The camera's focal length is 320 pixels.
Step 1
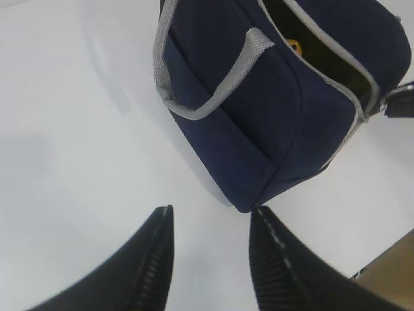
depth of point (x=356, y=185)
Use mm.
Point (x=356, y=185) sits about 404 mm away.
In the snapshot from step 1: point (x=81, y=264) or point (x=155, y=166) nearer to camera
Point (x=81, y=264), it seems.
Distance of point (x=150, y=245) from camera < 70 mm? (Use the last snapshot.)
no
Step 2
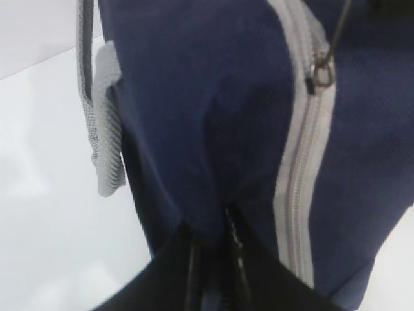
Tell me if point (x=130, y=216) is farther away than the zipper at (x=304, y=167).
yes
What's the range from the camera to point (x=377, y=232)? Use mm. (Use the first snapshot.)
It's roughly 381 mm from the lens.
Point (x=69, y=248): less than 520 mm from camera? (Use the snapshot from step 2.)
yes
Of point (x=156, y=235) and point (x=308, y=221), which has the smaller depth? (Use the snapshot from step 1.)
Point (x=156, y=235) sits closer.
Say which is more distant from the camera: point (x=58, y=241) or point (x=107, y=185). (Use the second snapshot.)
Point (x=58, y=241), I'd say.
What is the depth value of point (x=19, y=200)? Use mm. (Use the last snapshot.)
That's 299 mm.
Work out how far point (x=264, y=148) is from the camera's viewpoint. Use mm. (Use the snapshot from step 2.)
I'd estimate 105 mm.
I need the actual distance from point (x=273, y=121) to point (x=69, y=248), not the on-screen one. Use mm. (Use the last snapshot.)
Roughly 240 mm in a straight line.
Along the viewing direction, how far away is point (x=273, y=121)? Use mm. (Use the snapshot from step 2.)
It's about 102 mm away.
